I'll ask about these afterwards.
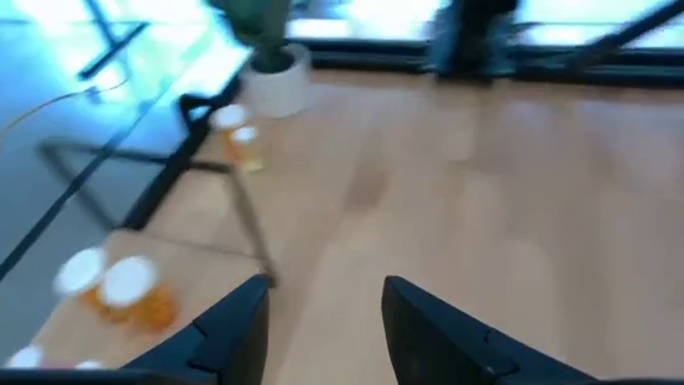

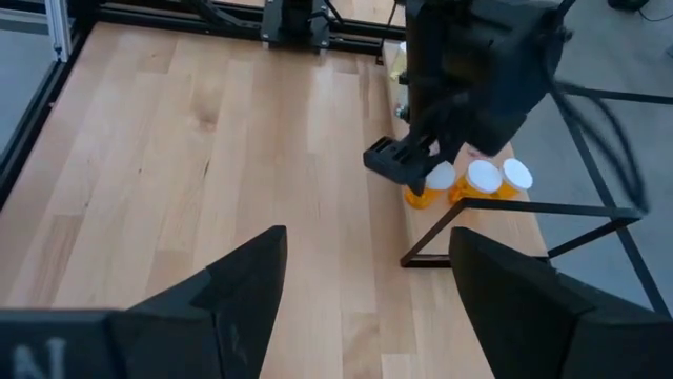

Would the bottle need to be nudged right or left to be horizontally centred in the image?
left
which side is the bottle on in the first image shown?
left
